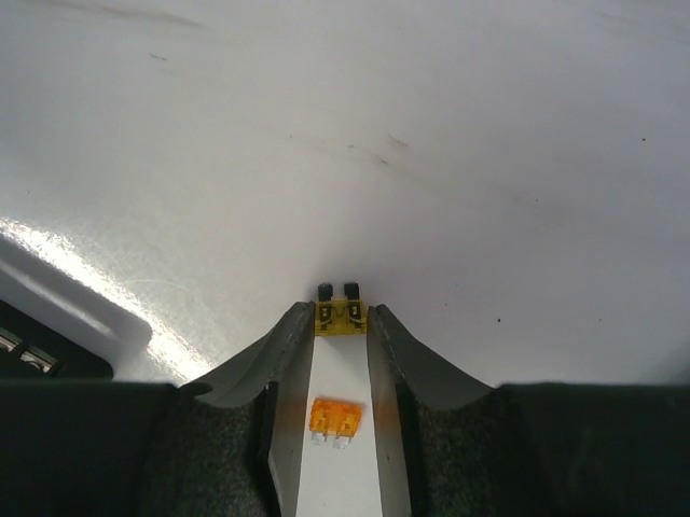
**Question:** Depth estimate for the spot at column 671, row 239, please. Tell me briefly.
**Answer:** Approximately 5.7 inches.

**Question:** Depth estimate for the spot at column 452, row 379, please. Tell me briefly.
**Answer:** Approximately 3.2 inches.

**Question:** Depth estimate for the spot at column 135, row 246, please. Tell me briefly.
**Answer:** Approximately 5.7 inches.

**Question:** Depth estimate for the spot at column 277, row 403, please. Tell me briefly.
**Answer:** Approximately 2.6 inches.

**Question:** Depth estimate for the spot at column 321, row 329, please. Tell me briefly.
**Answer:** Approximately 5.9 inches.

